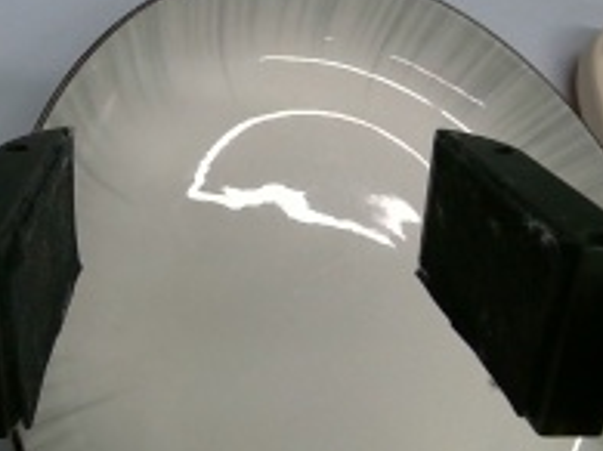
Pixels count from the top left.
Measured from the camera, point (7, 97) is 16.0 cm away.
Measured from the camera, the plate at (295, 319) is 17.6 cm away.
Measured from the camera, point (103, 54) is 14.5 cm away.
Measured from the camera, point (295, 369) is 17.1 cm away.
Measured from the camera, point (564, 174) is 21.2 cm away.
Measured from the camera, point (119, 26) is 14.7 cm away.
